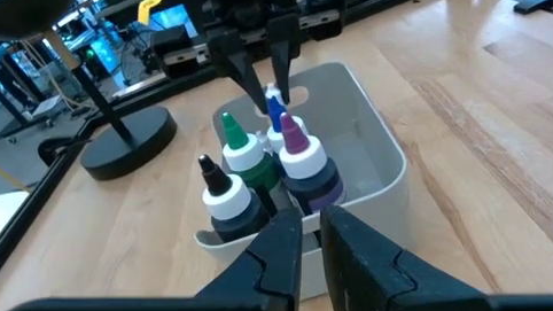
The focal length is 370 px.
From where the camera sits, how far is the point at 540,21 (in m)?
0.441

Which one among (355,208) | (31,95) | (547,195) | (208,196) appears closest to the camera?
(355,208)

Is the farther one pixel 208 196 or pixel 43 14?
pixel 43 14

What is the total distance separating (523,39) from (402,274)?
0.470 m

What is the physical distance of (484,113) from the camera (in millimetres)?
354

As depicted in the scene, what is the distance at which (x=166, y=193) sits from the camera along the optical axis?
454 mm

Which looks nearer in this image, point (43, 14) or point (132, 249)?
point (132, 249)

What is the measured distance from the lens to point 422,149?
1.142 ft

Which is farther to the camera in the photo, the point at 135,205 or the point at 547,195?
the point at 135,205

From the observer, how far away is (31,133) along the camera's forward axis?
13.025ft

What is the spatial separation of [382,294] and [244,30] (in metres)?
0.312

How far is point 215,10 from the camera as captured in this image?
0.336 metres

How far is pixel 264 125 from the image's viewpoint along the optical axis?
0.391 m

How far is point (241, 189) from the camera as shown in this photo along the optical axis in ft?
0.785

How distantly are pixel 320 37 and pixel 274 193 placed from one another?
17.7 cm

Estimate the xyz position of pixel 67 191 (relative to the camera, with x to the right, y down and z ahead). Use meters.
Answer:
(-0.323, 0.055, 0.568)

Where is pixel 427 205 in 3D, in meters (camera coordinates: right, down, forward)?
(0.120, 0.040, 0.297)

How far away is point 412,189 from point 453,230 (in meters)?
0.053

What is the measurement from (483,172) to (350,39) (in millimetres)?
375

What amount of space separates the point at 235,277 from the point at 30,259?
49.9 centimetres

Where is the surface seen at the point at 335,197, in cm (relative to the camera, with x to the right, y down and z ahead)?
(4.0, 2.9, 25.2)

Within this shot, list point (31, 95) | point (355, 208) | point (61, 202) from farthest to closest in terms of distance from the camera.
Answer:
point (31, 95)
point (61, 202)
point (355, 208)

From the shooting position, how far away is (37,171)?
3039mm
